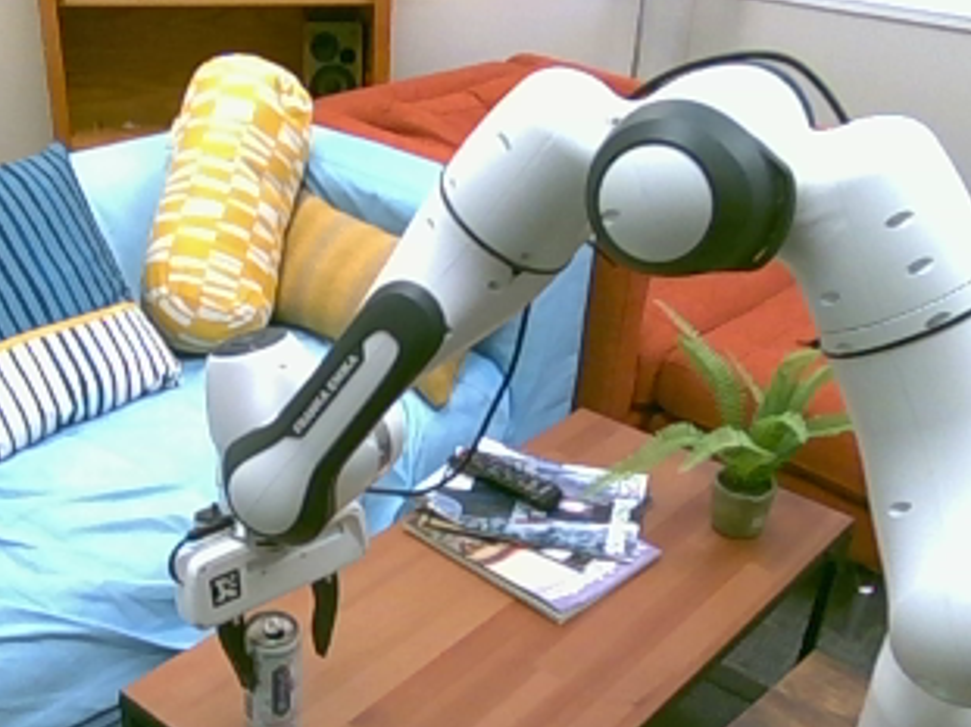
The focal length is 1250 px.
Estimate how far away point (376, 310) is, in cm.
87.8
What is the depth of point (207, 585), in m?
1.119
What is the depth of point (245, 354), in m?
1.039
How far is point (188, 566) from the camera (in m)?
1.110
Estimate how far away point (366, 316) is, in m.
0.884
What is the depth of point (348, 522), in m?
1.193
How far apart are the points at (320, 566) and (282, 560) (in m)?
0.046
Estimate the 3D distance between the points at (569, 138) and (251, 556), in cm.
49.7
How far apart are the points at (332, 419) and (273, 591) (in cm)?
28.7
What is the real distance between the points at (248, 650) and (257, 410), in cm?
25.3
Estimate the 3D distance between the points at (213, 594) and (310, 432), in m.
0.252
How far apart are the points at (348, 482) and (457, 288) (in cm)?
19.2
